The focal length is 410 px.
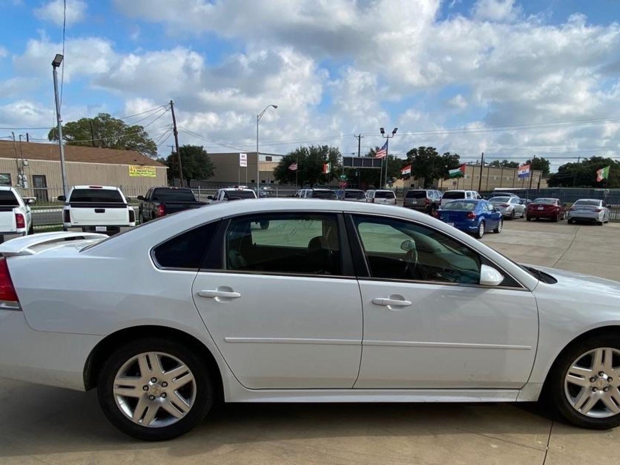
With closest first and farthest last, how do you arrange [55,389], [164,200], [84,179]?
[55,389]
[164,200]
[84,179]

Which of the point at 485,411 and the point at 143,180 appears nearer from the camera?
the point at 485,411

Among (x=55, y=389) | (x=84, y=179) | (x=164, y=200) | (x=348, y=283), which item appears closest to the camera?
(x=348, y=283)

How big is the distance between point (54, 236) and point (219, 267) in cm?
189

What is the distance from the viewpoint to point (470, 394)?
2.82 meters

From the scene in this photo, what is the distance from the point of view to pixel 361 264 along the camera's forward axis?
277 centimetres

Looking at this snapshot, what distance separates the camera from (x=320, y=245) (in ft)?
9.39

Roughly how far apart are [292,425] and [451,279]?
5.05ft

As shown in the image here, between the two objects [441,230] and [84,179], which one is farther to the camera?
[84,179]

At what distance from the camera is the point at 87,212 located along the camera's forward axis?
35.4 ft

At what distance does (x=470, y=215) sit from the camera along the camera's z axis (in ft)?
48.4

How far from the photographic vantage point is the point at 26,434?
2925 millimetres

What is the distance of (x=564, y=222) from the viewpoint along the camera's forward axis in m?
23.9

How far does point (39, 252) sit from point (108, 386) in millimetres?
1080

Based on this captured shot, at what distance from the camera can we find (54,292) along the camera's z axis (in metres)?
2.69

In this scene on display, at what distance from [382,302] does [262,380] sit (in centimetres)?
96

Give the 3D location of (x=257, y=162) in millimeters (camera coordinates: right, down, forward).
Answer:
(-4943, -6642, 39746)

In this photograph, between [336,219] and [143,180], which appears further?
[143,180]

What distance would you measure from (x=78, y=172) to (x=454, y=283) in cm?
5012

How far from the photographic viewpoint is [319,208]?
2.92 meters

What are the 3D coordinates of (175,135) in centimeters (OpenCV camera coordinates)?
(-1249, -902, 3910)

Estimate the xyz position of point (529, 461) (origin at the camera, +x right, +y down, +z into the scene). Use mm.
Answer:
(1393, 1450, 2537)

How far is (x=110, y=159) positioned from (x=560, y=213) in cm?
4697
